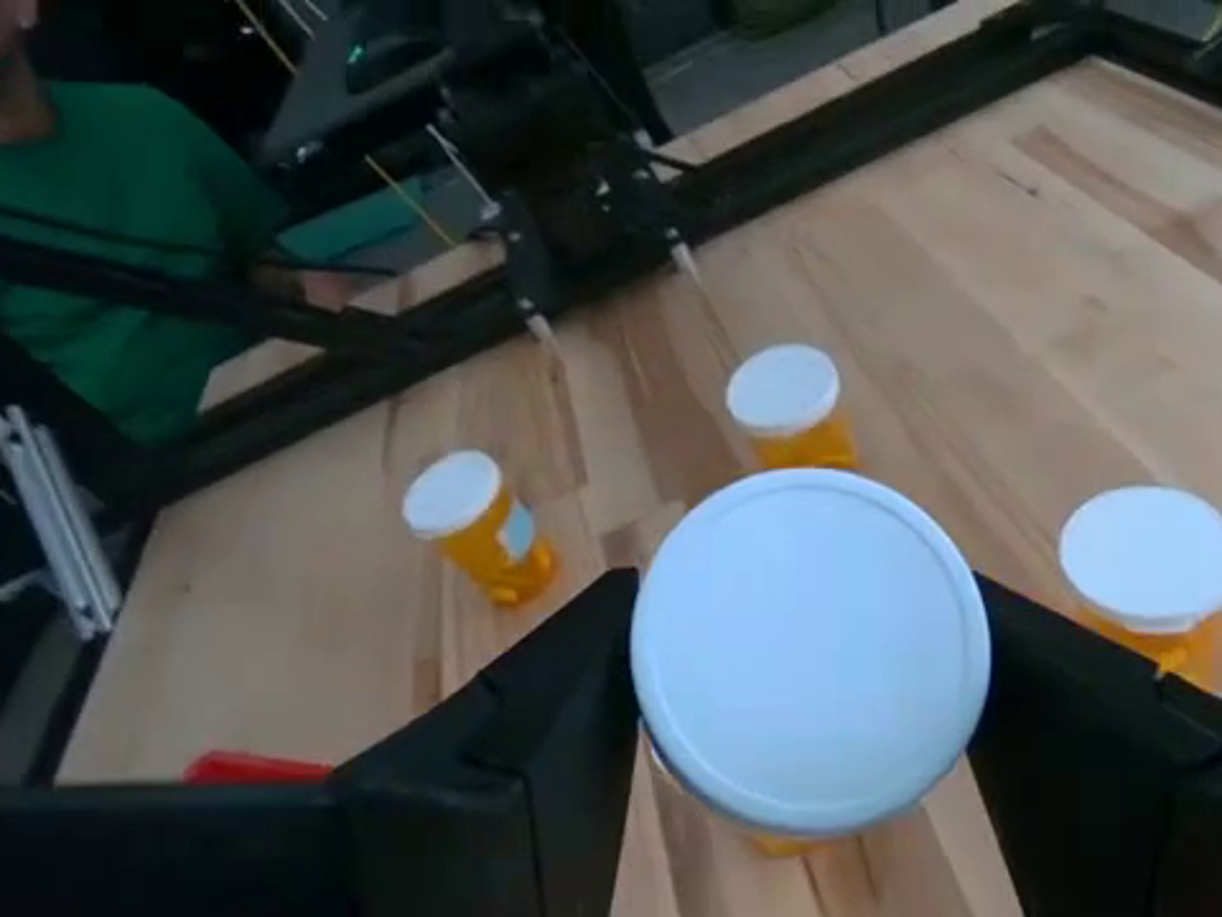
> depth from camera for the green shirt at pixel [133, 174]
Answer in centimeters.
Somewhere near 107.7 cm.
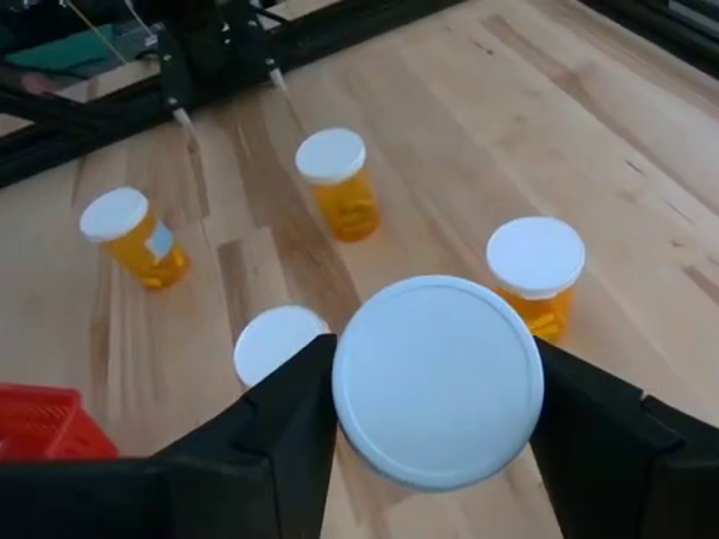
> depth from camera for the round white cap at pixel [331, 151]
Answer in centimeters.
Somewhere near 31.0 cm.
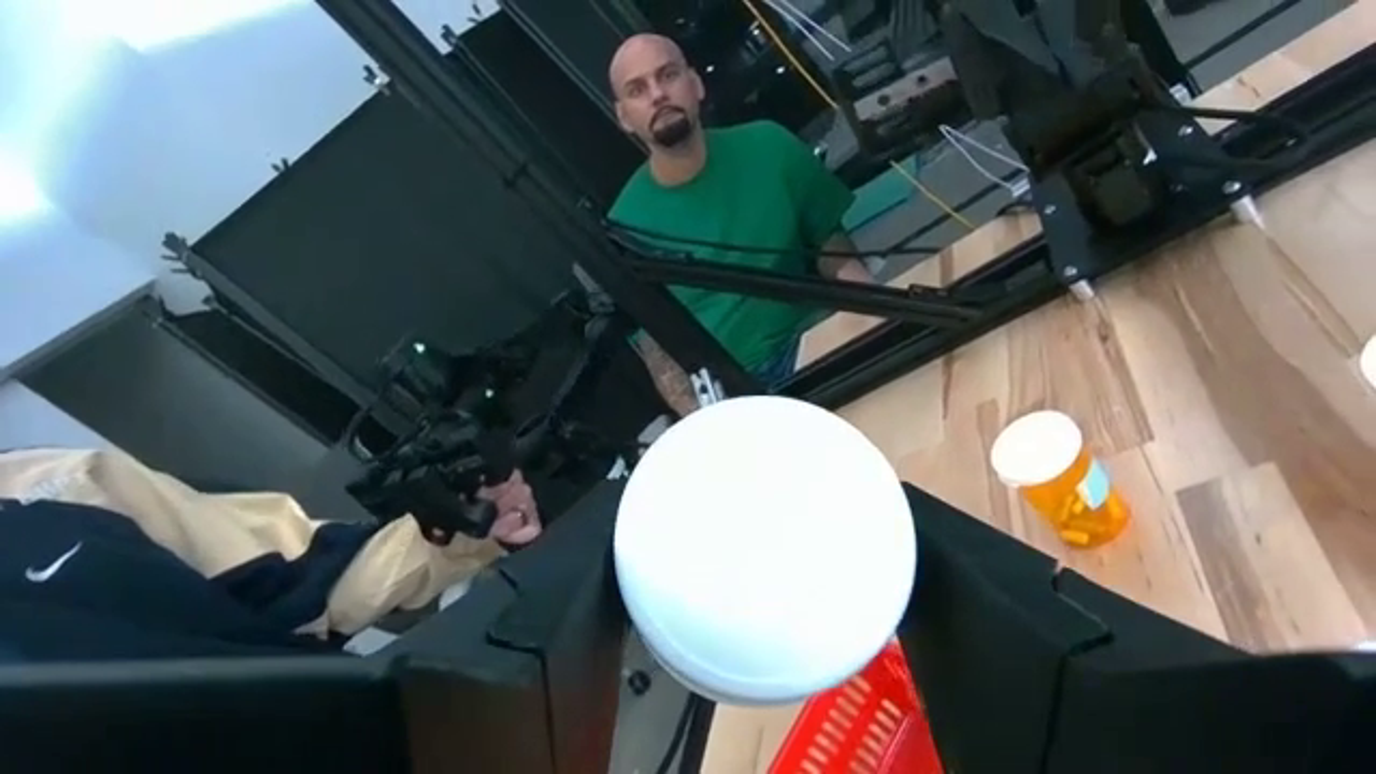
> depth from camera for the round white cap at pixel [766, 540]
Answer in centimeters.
Somewhere near 8.1 cm.
